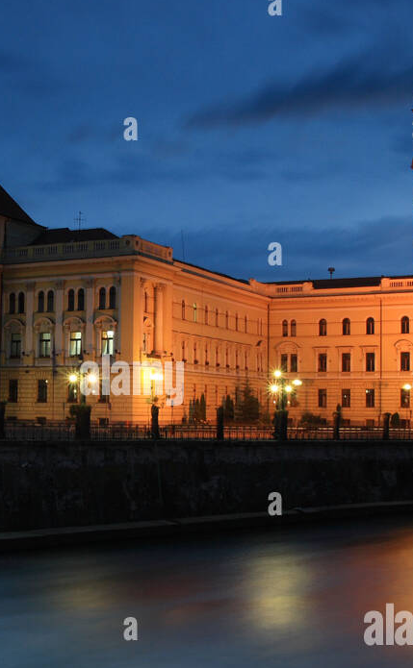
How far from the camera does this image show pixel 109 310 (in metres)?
70.9

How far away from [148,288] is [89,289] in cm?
453

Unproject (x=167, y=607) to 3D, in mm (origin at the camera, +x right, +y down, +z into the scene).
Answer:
(-771, 5593, 18972)

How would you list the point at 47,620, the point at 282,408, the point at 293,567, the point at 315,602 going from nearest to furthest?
the point at 47,620, the point at 315,602, the point at 293,567, the point at 282,408

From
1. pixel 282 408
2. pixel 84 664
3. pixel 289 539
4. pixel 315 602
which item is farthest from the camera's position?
pixel 282 408

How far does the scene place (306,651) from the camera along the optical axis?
15758 mm

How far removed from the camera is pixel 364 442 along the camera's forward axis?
143 feet

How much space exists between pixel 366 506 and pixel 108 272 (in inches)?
1395

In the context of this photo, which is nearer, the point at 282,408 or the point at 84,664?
the point at 84,664

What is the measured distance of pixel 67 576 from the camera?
22.5m

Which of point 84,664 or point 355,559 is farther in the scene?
point 355,559

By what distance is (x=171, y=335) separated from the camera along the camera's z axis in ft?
246

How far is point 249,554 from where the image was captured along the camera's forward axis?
91.2ft

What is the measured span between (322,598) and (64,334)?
54206 millimetres

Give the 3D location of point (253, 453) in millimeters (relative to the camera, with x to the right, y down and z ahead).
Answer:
(1858, 4710, 37420)

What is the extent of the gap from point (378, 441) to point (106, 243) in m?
33.2

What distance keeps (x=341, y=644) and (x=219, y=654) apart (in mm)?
2417

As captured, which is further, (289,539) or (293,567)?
(289,539)

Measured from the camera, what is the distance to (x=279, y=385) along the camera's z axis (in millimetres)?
80487

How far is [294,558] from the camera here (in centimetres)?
2725

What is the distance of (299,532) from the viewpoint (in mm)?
34120

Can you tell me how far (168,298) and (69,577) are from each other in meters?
52.8

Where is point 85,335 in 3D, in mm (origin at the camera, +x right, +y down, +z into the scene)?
(-9228, 145, 72065)
